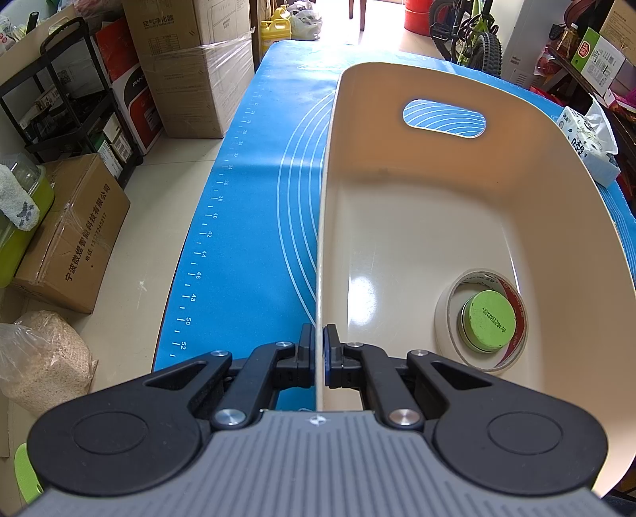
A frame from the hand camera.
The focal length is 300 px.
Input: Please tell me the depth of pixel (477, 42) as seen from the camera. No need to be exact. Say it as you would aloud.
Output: Fifty-five centimetres
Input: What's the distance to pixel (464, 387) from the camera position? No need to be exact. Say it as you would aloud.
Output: Seven centimetres
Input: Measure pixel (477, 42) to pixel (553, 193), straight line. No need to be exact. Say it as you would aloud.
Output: Sixty-seven centimetres
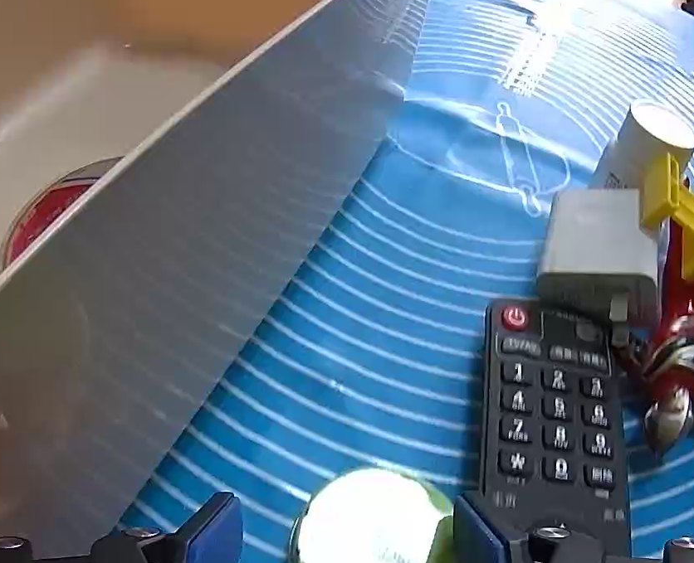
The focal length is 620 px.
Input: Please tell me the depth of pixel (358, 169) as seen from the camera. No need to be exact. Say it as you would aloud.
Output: Twenty-five centimetres
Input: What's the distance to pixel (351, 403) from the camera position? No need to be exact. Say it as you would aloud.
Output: Twenty centimetres
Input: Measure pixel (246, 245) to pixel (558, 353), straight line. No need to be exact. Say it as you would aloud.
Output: Eleven centimetres
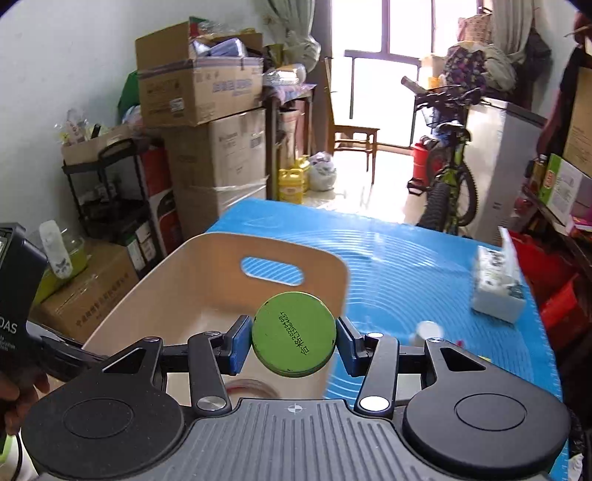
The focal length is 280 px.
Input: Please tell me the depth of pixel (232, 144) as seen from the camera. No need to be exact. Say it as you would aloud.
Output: One hundred one centimetres
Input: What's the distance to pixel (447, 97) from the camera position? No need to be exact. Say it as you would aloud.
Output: One hundred two centimetres
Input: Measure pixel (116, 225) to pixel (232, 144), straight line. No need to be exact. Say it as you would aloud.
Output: Fifty-six centimetres
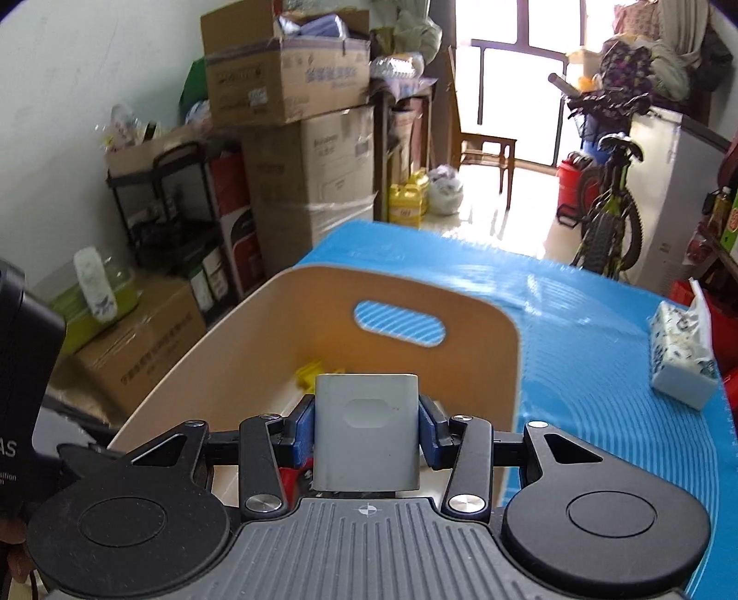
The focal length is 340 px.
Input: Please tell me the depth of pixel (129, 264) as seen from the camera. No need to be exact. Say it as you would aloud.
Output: One hundred two centimetres
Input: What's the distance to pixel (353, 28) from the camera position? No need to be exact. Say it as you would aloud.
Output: Eighty-four centimetres
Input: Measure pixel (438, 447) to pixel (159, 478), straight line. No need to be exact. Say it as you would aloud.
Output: Seven centimetres
